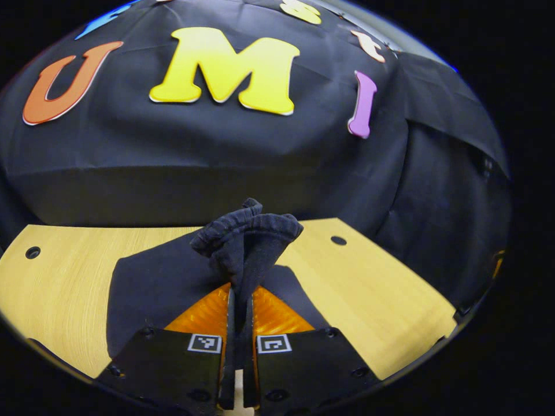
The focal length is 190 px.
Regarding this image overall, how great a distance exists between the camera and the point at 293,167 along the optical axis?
0.451 m

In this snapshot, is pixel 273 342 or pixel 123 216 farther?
pixel 123 216

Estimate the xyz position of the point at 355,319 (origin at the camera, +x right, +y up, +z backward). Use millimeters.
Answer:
(176, -258, -297)

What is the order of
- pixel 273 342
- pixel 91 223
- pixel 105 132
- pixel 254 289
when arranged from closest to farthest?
pixel 273 342 < pixel 254 289 < pixel 105 132 < pixel 91 223

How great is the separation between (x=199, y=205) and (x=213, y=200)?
0.033 meters

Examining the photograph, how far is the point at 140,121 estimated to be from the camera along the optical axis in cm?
22.1

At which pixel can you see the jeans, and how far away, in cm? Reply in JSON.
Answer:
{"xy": [246, 236], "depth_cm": 12.8}

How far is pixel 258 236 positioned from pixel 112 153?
0.320m

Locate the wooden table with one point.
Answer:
(61, 271)

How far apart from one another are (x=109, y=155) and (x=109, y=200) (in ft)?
0.343

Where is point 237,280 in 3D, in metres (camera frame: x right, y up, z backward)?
(-0.028, -0.060, -0.123)

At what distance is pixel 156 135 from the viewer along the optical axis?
253 mm

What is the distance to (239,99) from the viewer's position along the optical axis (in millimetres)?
299

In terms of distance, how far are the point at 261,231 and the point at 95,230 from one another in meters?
0.412

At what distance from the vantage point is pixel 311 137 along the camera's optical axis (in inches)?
17.05

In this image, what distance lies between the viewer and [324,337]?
0.062m

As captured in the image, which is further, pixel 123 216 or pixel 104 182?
pixel 123 216

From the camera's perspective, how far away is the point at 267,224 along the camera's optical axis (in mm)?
128

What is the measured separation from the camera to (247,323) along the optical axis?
80 mm
